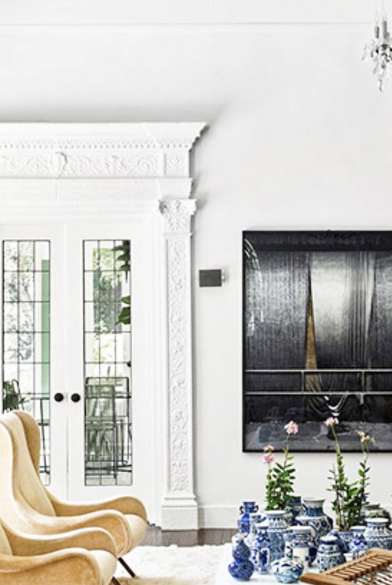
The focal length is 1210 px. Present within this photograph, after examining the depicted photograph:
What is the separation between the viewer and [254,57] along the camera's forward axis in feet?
27.8

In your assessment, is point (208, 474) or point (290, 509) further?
point (208, 474)

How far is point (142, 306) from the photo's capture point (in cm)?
870

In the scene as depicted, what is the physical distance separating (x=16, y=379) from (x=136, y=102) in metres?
2.16

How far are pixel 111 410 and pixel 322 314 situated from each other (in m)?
1.66

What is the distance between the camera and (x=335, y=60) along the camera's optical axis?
8.47m

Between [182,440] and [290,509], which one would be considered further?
[182,440]

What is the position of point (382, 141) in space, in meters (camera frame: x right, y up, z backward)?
(1.30, 1.05, -8.47)

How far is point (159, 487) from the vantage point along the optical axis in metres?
8.54

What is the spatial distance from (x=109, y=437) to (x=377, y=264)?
2.26 meters

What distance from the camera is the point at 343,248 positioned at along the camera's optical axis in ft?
27.8

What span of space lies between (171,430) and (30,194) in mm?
1914

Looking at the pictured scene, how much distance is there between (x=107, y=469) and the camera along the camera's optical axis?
8.68m

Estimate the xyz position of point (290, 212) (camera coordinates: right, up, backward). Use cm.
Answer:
(66, 56, -848)

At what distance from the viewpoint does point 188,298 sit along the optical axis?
841cm

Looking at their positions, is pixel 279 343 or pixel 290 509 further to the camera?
pixel 279 343

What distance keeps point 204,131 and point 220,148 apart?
0.16 metres

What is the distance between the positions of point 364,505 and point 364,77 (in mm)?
3394

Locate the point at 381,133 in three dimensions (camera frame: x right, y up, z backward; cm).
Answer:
(129, 111, -847)

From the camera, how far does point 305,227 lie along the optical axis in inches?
334

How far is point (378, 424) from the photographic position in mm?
8438
